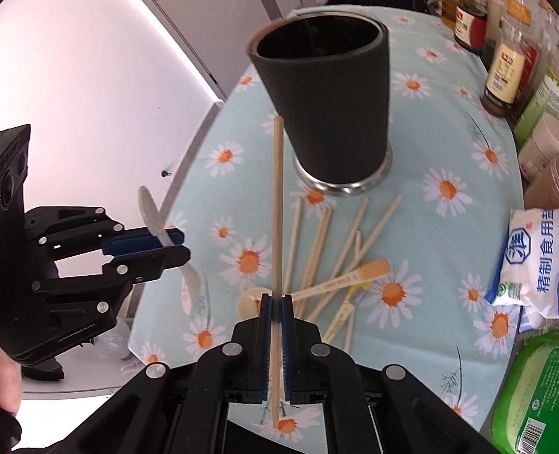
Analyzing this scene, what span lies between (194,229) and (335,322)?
0.697ft

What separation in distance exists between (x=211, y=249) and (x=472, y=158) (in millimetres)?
353

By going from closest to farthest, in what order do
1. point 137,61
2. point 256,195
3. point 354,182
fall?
point 354,182 → point 256,195 → point 137,61

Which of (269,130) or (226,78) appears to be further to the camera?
(226,78)

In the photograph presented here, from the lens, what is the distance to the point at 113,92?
97.7cm

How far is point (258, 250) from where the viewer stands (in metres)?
0.27

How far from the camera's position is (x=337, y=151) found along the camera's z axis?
0.668ft

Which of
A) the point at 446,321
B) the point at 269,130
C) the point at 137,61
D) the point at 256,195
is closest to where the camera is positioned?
the point at 446,321

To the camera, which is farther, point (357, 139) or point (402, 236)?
point (402, 236)

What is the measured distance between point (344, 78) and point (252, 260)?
205mm

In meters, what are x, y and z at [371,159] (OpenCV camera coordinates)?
(0.091, -0.067, 0.223)

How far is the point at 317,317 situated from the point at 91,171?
4.560ft

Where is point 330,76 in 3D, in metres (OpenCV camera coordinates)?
(0.032, -0.094, 0.128)

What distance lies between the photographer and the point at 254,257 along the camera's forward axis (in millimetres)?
270

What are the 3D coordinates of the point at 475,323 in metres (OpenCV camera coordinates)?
(0.199, 0.092, 0.170)

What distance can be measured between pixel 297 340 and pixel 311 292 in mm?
141

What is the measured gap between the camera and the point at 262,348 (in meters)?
0.08

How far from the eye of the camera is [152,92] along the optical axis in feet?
3.98

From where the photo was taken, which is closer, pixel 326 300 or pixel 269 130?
pixel 326 300

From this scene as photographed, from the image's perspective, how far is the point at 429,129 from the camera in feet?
0.84

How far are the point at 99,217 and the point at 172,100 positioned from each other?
1.61 metres

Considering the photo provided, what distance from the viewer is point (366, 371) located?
0.07 metres

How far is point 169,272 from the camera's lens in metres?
0.30
